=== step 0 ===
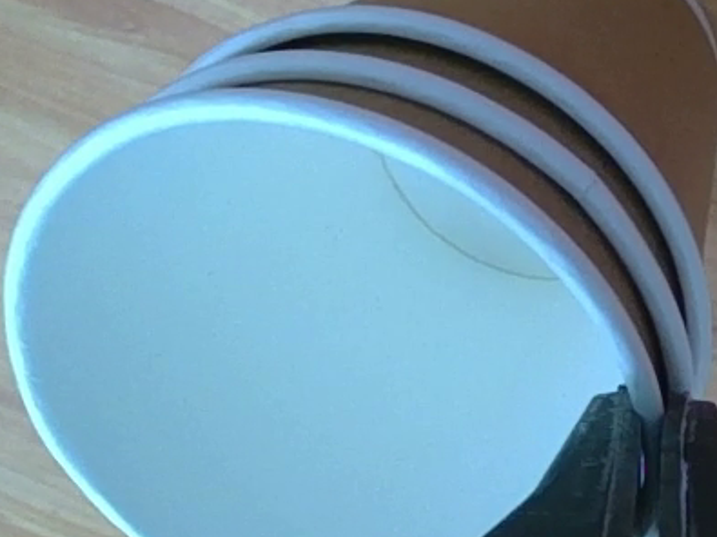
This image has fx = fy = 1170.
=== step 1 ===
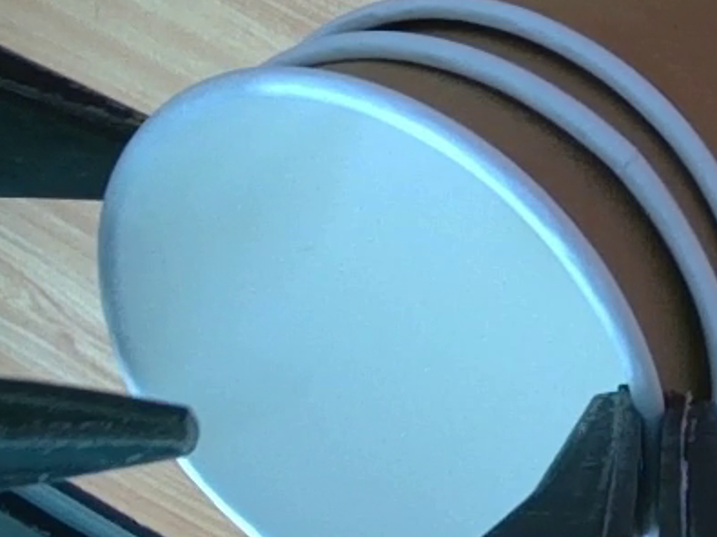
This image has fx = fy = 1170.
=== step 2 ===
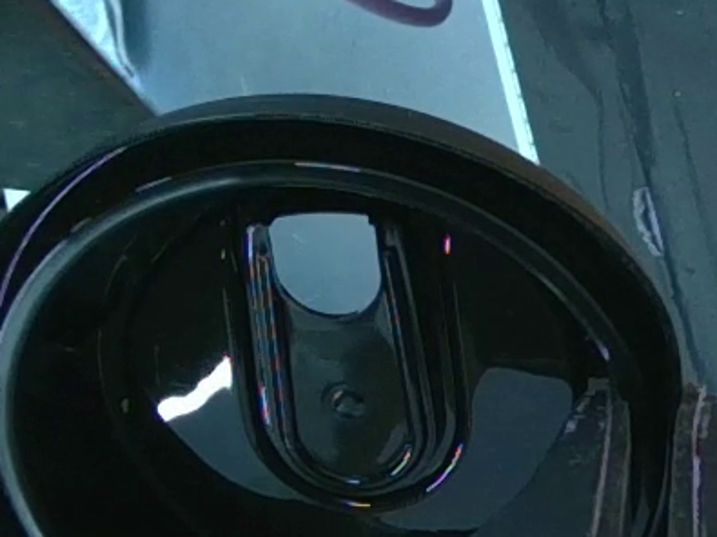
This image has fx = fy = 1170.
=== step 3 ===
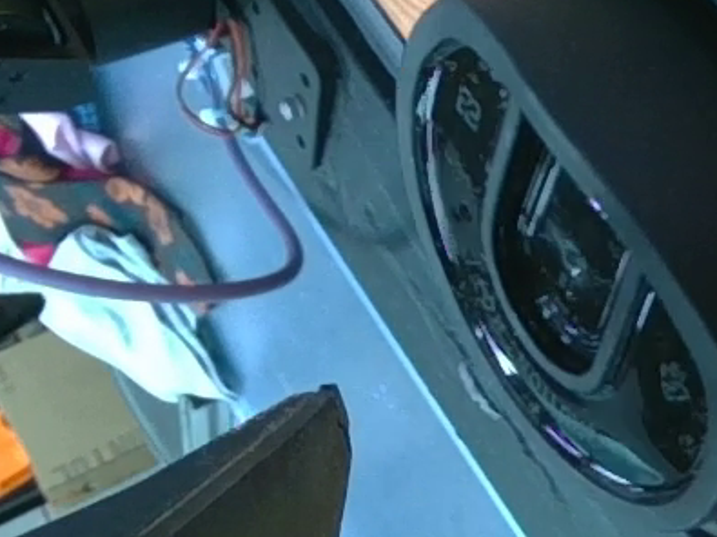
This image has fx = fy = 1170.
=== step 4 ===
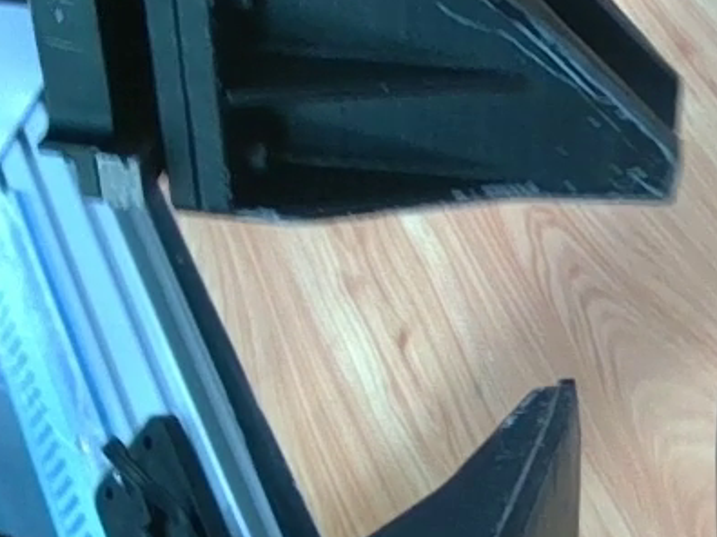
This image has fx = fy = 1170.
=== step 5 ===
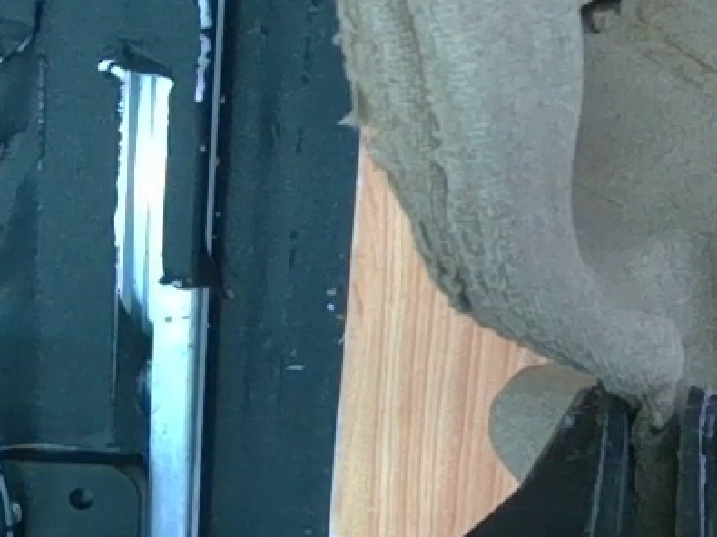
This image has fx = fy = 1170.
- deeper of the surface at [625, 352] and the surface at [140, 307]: The surface at [140, 307].
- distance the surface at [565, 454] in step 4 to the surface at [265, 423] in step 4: 0.418 m.
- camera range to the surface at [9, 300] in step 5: 0.331 m.
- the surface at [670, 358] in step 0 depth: 0.138 m.
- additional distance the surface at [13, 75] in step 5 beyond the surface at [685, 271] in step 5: 0.186 m.
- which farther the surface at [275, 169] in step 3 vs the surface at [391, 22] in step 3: The surface at [275, 169] in step 3.
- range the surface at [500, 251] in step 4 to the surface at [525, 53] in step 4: 0.236 m.
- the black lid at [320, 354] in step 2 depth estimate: 0.159 m.
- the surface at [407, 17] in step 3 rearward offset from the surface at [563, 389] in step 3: 0.254 m.
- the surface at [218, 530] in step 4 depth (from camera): 0.538 m.
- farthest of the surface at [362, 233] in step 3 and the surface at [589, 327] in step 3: The surface at [362, 233] in step 3.
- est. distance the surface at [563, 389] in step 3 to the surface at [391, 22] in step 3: 0.298 m.
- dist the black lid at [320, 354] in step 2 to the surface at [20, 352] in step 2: 0.036 m.
